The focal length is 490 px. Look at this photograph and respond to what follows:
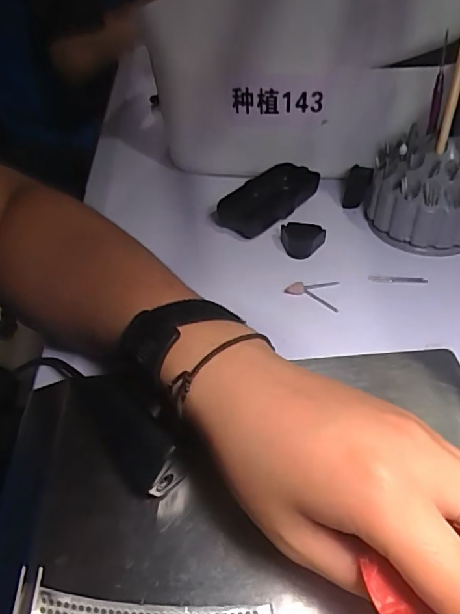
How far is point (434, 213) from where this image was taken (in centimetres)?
39.5

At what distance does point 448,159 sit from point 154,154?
1.070 ft

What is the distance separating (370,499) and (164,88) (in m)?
0.435

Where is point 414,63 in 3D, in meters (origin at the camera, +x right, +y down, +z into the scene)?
(0.163, -0.214, 0.427)

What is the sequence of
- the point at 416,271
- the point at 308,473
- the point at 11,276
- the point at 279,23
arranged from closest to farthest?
the point at 308,473, the point at 11,276, the point at 416,271, the point at 279,23

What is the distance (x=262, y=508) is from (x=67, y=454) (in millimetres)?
148

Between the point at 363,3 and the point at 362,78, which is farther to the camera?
the point at 363,3

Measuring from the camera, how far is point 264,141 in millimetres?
485

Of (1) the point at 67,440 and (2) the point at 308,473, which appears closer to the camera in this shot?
(2) the point at 308,473

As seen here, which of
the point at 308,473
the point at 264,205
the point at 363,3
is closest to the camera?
the point at 308,473

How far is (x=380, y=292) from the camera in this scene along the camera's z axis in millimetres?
392

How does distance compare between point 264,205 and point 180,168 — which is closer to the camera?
point 264,205

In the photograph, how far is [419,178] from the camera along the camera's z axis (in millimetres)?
397

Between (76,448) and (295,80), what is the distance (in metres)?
0.351

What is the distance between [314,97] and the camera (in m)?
0.443

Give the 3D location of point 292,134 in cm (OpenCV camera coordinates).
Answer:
(6.1, -16.9, 47.4)

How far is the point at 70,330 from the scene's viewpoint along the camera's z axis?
0.327m

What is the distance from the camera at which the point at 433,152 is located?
394 millimetres

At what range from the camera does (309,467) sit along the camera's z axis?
0.188 metres

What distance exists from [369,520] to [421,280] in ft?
0.881

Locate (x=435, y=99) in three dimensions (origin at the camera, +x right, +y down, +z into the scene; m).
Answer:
(0.169, -0.170, 0.399)

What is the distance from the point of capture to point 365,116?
453 mm

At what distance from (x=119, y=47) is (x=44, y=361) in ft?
2.607
